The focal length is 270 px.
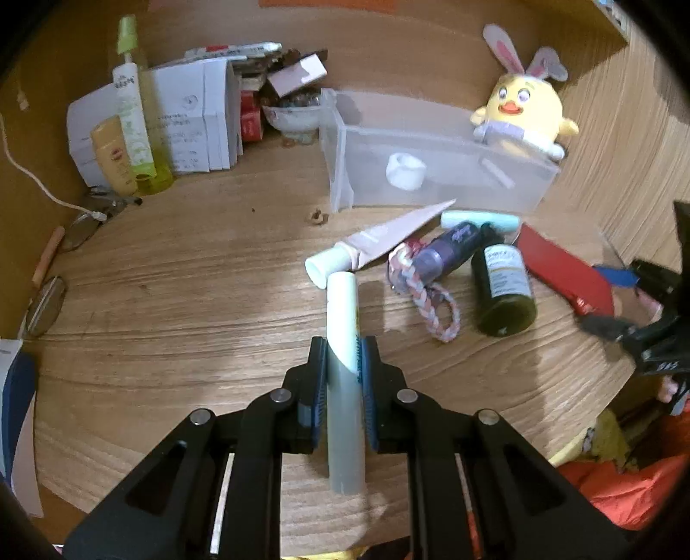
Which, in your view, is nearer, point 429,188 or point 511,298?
point 511,298

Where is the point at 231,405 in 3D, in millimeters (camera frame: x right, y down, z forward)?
(-60, 66, 118)

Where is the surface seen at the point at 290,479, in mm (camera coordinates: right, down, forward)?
(-26, 96, 98)

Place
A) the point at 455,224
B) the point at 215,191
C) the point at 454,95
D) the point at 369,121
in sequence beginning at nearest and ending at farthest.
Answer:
the point at 455,224 < the point at 215,191 < the point at 369,121 < the point at 454,95

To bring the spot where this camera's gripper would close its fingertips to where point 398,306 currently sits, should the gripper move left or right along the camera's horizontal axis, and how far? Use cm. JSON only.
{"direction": "right", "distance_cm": 3.5}

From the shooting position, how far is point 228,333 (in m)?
0.14

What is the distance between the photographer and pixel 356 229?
21.4 centimetres

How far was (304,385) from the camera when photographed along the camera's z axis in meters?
0.08

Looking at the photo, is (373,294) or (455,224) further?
(455,224)

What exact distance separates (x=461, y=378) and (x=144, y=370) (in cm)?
19.2

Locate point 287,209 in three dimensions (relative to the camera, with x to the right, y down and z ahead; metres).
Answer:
(-0.051, -0.062, 0.225)

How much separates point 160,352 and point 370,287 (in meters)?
0.14

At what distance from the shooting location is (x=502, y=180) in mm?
222

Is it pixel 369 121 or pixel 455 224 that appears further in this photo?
pixel 369 121

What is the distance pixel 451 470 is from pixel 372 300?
0.419ft

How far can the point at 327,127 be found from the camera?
0.757 ft

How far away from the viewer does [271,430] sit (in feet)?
0.20

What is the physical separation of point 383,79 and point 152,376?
487 mm

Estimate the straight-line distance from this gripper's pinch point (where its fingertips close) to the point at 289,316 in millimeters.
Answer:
44

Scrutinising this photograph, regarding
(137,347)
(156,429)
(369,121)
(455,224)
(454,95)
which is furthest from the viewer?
(454,95)

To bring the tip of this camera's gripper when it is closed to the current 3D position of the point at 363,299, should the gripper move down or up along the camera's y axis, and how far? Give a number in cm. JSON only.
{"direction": "up", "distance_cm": 2.2}

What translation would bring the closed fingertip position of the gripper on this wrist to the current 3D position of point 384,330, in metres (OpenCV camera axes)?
(0.024, -0.004, 0.025)

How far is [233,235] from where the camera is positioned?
0.20m

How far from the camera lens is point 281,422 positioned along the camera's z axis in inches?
2.66

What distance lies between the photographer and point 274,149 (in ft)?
1.01

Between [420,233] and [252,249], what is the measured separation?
0.14 metres
